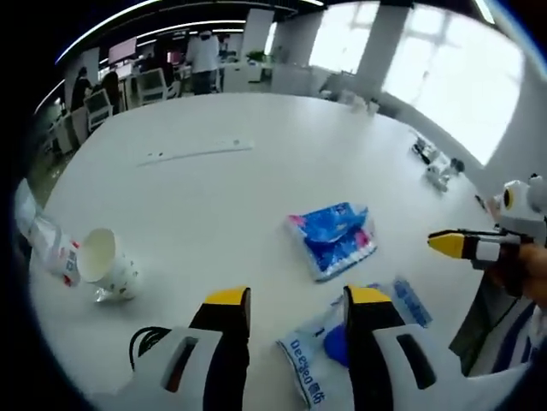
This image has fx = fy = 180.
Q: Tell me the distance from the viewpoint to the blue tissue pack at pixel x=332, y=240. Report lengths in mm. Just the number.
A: 249
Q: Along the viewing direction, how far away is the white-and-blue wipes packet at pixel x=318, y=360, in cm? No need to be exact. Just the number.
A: 16
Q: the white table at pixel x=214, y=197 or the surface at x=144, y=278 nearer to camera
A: surface at x=144, y=278
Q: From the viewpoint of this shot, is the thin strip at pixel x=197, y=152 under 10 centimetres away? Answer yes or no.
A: No
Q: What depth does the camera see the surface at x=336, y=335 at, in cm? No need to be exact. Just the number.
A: 17
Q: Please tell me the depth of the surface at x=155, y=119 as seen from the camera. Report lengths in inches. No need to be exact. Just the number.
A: 18
